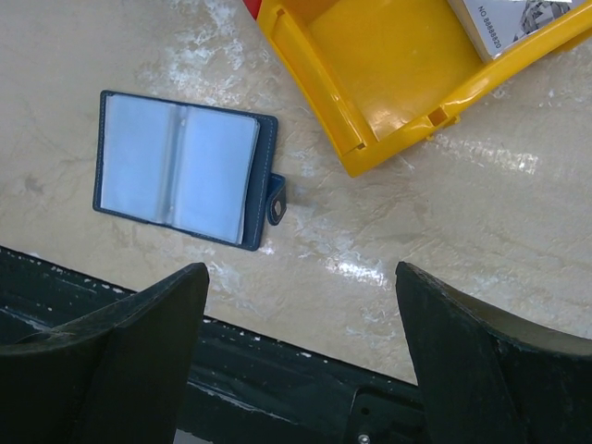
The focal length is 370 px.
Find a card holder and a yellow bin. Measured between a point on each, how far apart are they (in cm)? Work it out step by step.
Card holder: pixel (149, 203), depth ≈ 29.9 cm
Yellow bin: pixel (387, 71), depth ≈ 24.4 cm
Gap across the image ≈ 20.3 cm
Depth gap = 29.9 − 24.4 = 5.5 cm
Total distance = √(gap across the image² + depth gap²) = √(20.3² + 5.5²) = 21.0 cm
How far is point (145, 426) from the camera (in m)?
0.091
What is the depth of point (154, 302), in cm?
9.9
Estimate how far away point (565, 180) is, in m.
0.229
